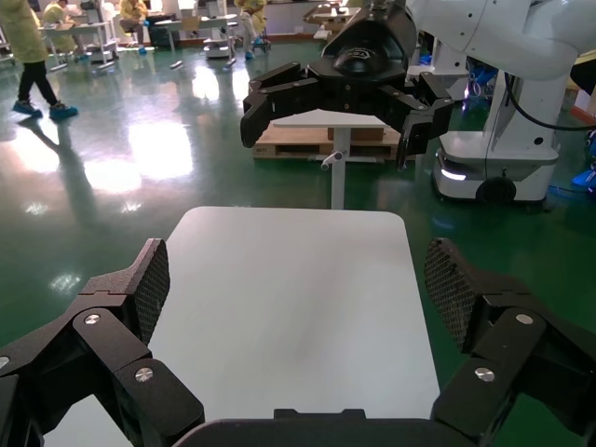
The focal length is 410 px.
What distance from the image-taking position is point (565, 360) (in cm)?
10.2

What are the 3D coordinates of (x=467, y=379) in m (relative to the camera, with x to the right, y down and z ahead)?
(0.034, 0.032, 0.085)

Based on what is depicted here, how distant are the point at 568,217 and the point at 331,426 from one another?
2.467m

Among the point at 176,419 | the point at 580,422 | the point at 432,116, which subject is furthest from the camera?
the point at 432,116

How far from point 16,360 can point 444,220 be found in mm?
2111

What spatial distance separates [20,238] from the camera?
1973 millimetres

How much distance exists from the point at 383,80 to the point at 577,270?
186.4 cm

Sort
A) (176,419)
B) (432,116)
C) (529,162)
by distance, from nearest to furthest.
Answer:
1. (176,419)
2. (432,116)
3. (529,162)

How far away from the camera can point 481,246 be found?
74.31 inches

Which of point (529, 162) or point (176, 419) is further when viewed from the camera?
point (529, 162)

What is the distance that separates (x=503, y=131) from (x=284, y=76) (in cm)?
199.5

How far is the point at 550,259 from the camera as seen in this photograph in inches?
72.47

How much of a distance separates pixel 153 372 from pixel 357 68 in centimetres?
29.0

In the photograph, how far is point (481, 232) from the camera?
78.10 inches

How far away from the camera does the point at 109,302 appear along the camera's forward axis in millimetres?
111

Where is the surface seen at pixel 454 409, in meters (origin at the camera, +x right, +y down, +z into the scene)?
(0.029, 0.035, 0.078)

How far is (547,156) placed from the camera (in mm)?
2024

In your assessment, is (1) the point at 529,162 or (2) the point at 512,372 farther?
(1) the point at 529,162

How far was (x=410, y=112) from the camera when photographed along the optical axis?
29.2 centimetres

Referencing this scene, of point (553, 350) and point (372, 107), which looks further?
point (372, 107)

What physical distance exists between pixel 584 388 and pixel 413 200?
217.0 cm

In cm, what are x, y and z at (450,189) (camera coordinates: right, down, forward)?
(79.0, -17.7, 219.3)

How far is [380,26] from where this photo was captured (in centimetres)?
31.9
